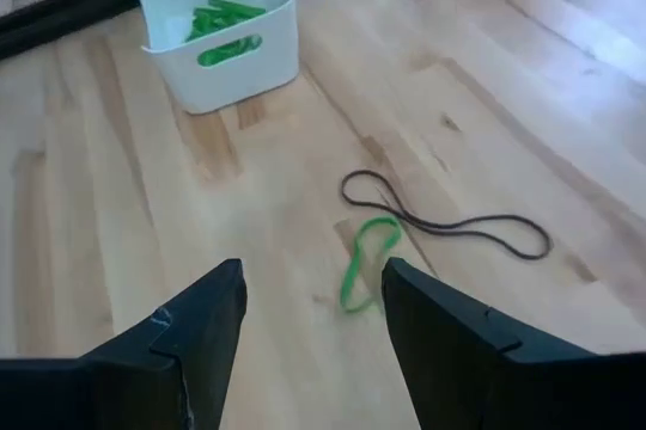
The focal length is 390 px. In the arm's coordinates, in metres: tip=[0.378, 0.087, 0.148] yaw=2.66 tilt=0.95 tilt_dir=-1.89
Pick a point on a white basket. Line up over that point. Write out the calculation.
White basket: pixel (206, 87)
Where the gripper would land: (356, 377)
Offset right in the image ≈ -0.108 m
Offset up in the image ≈ 0.245 m
Image right, in the arm's axes = (cos(yaw), sin(yaw)) = (cos(2.66), sin(2.66)) = (-0.886, 0.463)
Image up, in the arm's axes = (-sin(yaw), cos(yaw)) = (-0.463, -0.886)
Move = offset right * image right + offset up * image up = -0.108 * (-0.886, 0.463) + 0.245 * (-0.463, -0.886) = (-0.018, -0.267) m
Goal = tip + move = (0.378, 0.087) + (-0.018, -0.267) = (0.360, -0.180) m
Length of the move = sqrt((-0.018)^2 + (-0.267)^2) = 0.268 m
Lined up before the move (within 0.02 m)? 0.268 >= 0.02, so no
